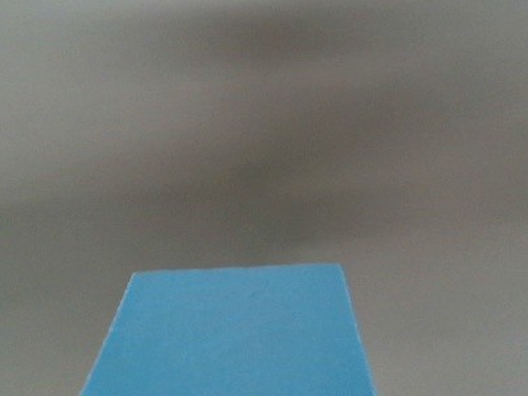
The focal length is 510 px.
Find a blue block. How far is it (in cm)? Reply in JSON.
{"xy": [228, 390], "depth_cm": 10.3}
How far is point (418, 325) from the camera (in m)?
0.366
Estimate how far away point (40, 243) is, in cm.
30.6
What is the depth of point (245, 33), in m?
0.261
